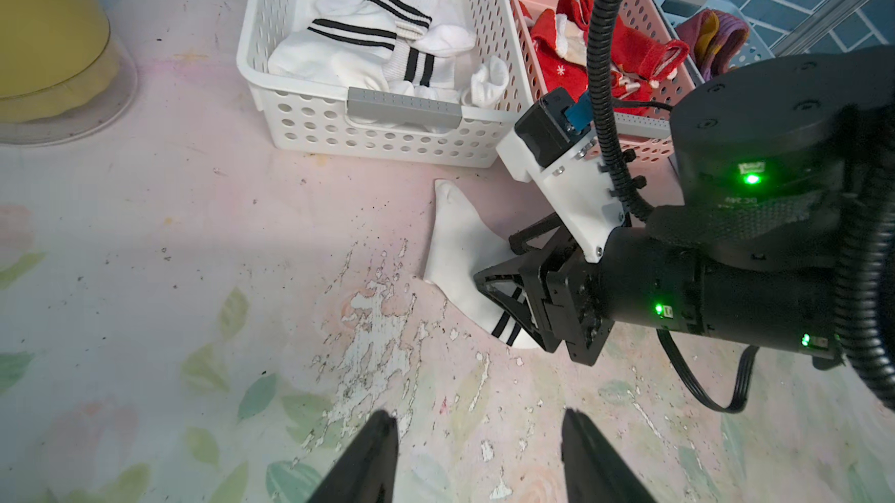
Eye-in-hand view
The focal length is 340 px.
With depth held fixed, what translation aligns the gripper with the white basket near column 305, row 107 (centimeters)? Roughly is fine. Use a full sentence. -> The offset is 12 centimetres to the left and 4 centimetres up.
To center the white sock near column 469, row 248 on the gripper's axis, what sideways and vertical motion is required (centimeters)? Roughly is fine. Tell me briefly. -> It's 1 centimetre to the left and 7 centimetres down.
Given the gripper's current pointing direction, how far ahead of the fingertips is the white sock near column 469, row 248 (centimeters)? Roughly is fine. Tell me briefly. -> Still 20 centimetres.
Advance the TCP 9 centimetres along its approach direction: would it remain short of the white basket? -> yes
